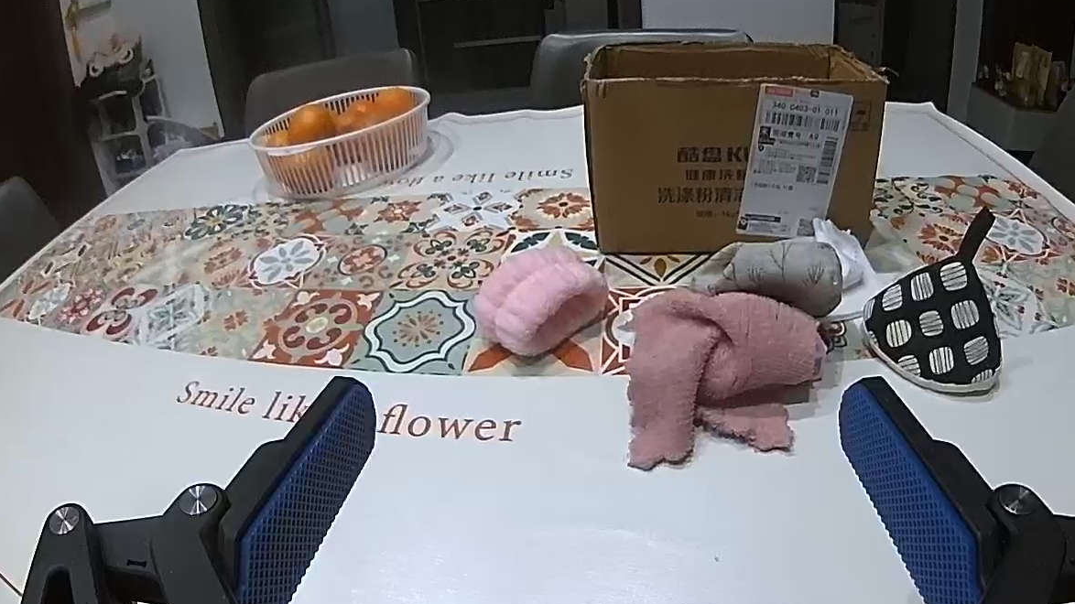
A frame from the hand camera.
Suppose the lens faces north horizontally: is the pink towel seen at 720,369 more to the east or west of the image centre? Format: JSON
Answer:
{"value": "east"}
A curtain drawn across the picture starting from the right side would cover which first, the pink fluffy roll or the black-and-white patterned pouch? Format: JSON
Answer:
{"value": "the black-and-white patterned pouch"}
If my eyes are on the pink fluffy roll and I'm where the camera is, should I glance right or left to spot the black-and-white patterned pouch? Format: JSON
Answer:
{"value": "right"}
